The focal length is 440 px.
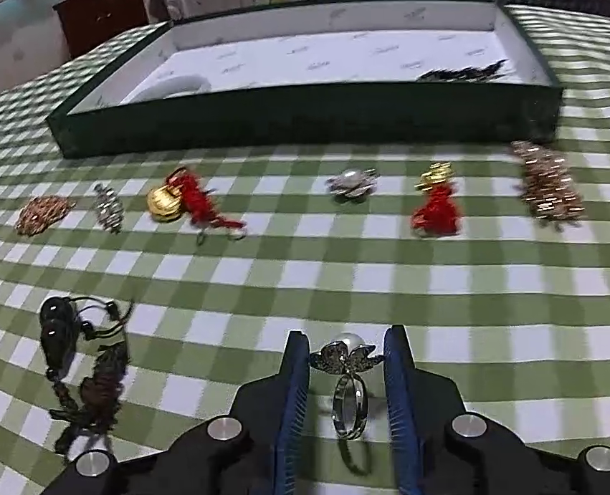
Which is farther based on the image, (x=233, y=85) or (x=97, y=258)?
(x=233, y=85)

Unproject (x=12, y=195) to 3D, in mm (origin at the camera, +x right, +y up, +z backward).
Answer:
(-216, 36, -270)

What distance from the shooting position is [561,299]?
14.1 centimetres

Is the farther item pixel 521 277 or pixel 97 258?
pixel 97 258

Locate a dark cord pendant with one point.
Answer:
(84, 363)

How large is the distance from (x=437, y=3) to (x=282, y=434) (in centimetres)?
38.8

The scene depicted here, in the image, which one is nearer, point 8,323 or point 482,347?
point 482,347

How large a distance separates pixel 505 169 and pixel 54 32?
8.790 ft

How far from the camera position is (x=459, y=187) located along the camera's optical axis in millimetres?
195

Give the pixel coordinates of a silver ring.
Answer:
(348,385)

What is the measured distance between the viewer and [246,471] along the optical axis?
0.230ft

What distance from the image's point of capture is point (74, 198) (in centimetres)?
24.7

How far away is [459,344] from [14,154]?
380mm

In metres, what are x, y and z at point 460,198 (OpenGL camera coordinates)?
(0.070, 0.022, -0.190)

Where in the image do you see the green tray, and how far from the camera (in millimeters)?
(546, 99), 189 millimeters

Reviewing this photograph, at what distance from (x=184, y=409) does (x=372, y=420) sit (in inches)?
2.43

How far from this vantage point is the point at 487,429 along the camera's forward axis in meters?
0.07

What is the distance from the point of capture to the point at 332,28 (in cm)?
37.9

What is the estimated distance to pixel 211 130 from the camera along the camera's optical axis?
0.25 m

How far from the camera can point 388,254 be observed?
0.17 meters
